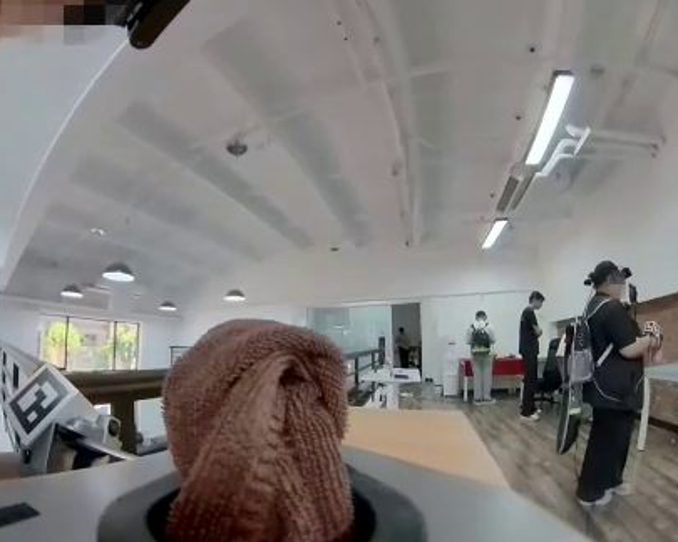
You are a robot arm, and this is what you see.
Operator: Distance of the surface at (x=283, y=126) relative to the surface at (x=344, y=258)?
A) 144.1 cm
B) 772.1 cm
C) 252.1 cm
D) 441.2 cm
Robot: D
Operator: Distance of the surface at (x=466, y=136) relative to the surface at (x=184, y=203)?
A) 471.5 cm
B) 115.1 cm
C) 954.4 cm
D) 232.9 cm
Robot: A
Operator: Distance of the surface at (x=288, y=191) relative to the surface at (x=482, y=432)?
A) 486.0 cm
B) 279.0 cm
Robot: A
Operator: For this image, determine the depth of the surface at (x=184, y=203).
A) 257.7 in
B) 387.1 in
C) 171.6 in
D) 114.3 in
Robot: C
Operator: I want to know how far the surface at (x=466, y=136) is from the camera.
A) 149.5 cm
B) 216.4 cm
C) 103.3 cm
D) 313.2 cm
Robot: D
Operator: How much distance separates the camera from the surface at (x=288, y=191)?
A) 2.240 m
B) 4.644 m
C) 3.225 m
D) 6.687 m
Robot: B
